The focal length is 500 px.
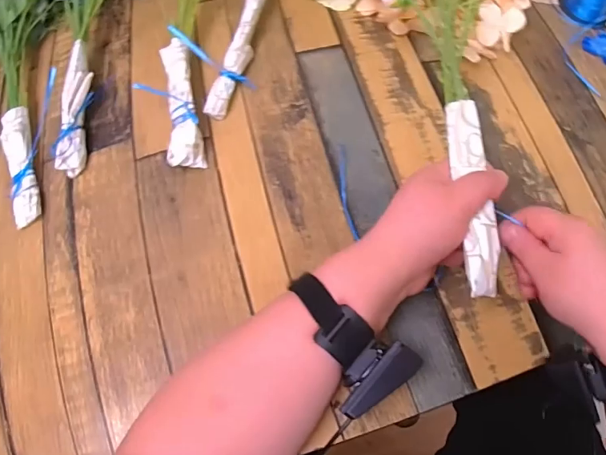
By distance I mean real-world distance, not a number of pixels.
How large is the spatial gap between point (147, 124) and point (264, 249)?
0.207m

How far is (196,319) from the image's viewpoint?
0.437 metres

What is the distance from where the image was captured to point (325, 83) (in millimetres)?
539

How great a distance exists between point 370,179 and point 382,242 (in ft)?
0.447

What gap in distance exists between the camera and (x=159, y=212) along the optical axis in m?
0.485

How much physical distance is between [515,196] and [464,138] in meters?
0.133

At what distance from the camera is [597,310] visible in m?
0.309

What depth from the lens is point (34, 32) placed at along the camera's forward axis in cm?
59.4

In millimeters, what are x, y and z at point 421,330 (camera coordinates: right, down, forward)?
(104, 92, 423)

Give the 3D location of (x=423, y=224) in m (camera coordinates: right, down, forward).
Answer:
(0.088, -0.002, 0.355)

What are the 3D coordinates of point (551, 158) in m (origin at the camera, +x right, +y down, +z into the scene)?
(0.268, -0.081, 0.490)

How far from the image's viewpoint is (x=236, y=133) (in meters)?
0.515

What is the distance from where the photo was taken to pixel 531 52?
0.552m

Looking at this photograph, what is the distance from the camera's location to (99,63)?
0.572m

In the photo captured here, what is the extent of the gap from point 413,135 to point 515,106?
0.134 m

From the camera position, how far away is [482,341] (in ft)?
1.364
